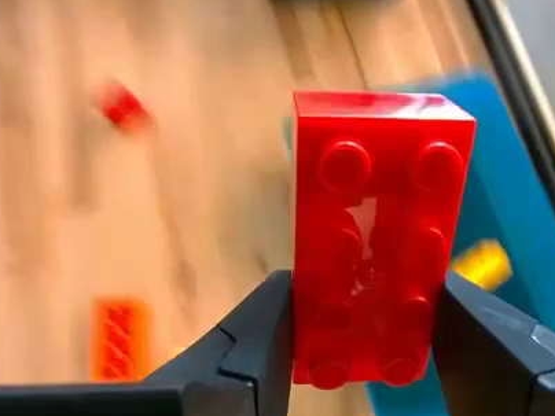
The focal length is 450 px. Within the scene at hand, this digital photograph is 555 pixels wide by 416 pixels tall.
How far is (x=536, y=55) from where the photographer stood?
4.645ft

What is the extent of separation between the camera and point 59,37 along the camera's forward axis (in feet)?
1.543

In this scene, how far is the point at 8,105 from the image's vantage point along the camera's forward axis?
17.69 inches

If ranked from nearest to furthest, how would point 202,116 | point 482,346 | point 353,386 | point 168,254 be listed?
1. point 482,346
2. point 353,386
3. point 168,254
4. point 202,116

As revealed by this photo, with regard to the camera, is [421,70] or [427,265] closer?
[427,265]

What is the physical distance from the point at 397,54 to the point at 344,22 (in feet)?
0.215

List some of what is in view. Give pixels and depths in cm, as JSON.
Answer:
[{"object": "red studded block", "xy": [371, 254], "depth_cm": 8.6}]

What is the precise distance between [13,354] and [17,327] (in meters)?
0.022

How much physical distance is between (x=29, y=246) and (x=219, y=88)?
0.719ft

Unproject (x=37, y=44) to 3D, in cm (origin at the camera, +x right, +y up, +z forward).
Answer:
(-23.2, 15.9, 46.9)

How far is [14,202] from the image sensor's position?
419 mm

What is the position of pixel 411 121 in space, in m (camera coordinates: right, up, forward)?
(0.023, 0.015, 0.076)

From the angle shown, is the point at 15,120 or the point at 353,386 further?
the point at 15,120

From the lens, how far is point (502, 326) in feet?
0.232

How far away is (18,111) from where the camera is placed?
446 millimetres

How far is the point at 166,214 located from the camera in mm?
411

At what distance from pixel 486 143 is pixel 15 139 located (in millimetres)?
431

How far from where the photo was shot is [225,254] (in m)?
0.399
